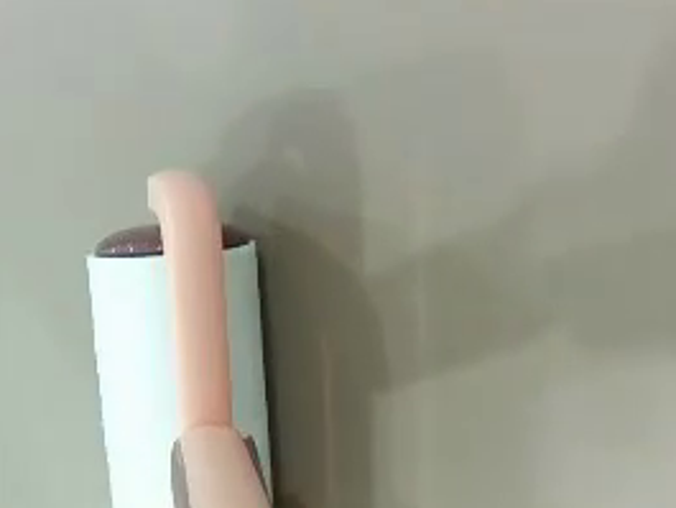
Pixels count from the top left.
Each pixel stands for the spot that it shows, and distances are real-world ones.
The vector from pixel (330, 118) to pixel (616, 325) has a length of 8.8 centimetres.
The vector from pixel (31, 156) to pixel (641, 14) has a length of 21.4 centimetres.
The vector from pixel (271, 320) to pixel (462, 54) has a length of 9.1 centimetres.
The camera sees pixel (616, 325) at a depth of 19.2 centimetres.
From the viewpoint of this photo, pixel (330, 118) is 23.1 centimetres away.
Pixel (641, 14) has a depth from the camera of 18.0 centimetres.
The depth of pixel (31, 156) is 31.1 centimetres.
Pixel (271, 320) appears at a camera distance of 25.1 centimetres.
